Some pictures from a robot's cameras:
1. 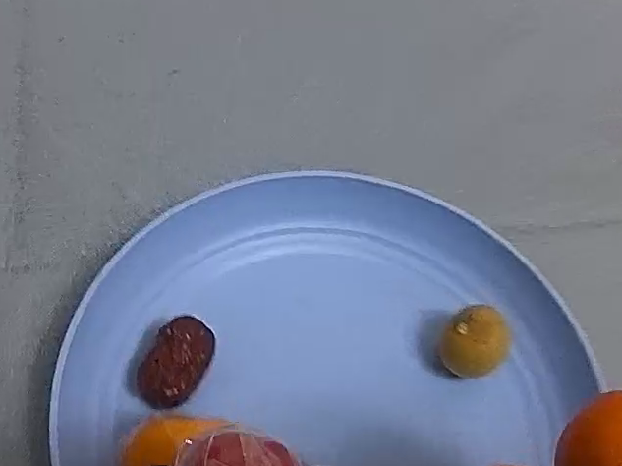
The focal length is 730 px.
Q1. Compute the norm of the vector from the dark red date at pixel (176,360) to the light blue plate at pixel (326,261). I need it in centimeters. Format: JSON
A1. {"result_cm": 7.4}

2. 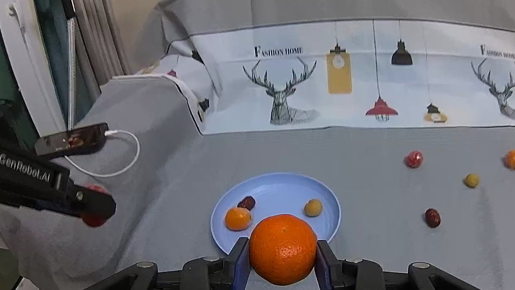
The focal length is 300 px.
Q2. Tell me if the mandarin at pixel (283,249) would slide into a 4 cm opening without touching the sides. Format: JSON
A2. {"result": true}

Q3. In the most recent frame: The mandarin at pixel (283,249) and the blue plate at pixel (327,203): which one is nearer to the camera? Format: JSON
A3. {"result": "mandarin"}

